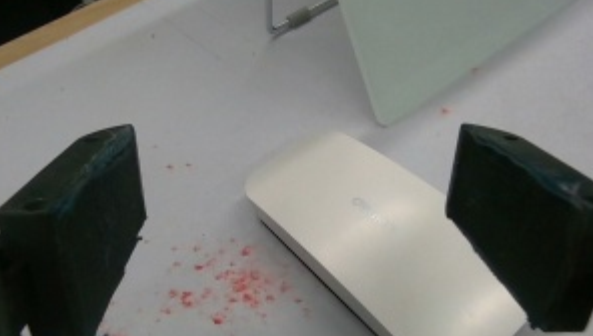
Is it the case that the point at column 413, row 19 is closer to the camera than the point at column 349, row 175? No.
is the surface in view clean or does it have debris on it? It's not clean; there are reddish crumbs scattered on it.
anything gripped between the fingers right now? No, the fingers are apart and don't appear to be gripping anything.
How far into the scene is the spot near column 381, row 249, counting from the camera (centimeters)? About 17.9 centimeters.
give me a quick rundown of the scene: Two dark gripper fingers frame a pale surface, with a rounded off-white rectangular object lying between and below them. Small red bits are scattered to its left, mostly in one cluster. A pale green panel and a bent metal rod are at the top.
